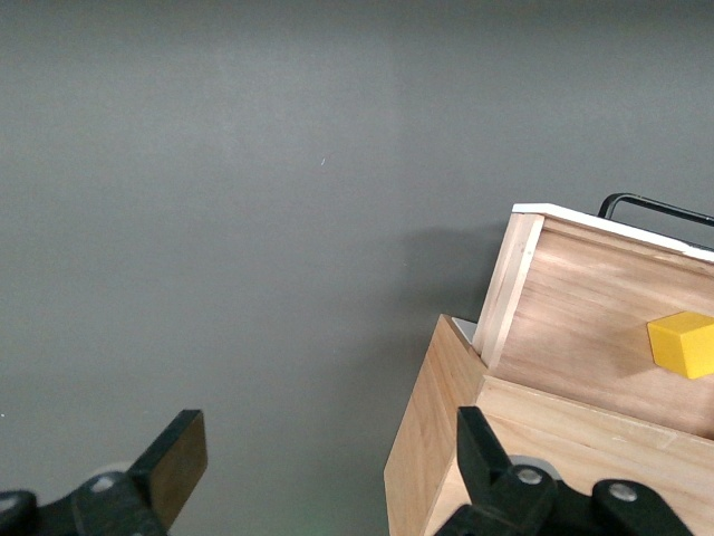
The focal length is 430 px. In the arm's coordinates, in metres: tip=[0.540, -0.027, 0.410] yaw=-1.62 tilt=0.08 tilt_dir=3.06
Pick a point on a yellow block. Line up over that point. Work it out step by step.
Yellow block: at (683, 335)
Where the gripper would land: (353, 266)
Offset right in the image ≈ 0.320 m
Offset up in the image ≈ -0.047 m
Image right, in the arm's axes = (cos(yaw), sin(yaw)) = (cos(-1.62), sin(-1.62)) = (-0.049, -0.999)
Image up, in the arm's axes = (-sin(yaw), cos(yaw)) = (0.999, -0.049)
Move = offset right × image right + offset up × image up = 0.320 × (-0.049, -0.999) + (-0.047) × (0.999, -0.049) = (-0.063, -0.317) m
Target = tip + move = (0.540, -0.027) + (-0.063, -0.317) = (0.477, -0.344) m
Length of the move = √((-0.063)² + (-0.317)²) = 0.323 m
Lined up to begin with (within 0.02 m)? 0.323 ≥ 0.02, so no
